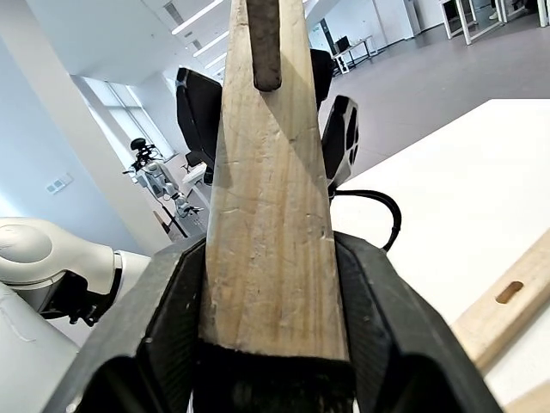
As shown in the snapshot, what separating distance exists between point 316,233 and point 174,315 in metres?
0.04

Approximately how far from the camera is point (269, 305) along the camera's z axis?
0.237 feet

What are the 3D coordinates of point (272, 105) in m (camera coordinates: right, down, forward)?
(0.000, -0.043, 0.097)

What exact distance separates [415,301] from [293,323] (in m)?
0.03

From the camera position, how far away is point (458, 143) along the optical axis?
55.9 cm

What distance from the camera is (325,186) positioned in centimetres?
8.6

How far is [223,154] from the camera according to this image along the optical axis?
0.09 meters

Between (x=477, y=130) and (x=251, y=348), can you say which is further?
(x=477, y=130)

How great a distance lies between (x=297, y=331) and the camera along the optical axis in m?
0.07

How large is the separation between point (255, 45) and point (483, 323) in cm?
29.7

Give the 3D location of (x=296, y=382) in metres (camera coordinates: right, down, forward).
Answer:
(0.006, 0.042, 0.068)

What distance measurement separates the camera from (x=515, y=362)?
224 mm

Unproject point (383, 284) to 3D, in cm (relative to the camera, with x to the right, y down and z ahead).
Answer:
(2.7, 1.5, 6.3)

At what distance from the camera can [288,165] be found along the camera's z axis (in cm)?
8.7

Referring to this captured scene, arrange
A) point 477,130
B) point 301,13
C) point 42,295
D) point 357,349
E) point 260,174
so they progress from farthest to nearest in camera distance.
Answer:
point 477,130 > point 42,295 > point 301,13 > point 260,174 > point 357,349

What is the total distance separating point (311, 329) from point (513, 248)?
0.36 meters

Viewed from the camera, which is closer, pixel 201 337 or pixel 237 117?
pixel 201 337

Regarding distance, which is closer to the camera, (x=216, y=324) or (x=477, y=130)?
(x=216, y=324)

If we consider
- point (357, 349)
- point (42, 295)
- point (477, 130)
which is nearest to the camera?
point (357, 349)

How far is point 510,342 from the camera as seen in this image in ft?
0.77

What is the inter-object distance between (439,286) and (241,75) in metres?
0.34

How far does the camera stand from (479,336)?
0.770 ft

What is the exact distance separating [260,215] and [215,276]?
0.075 ft
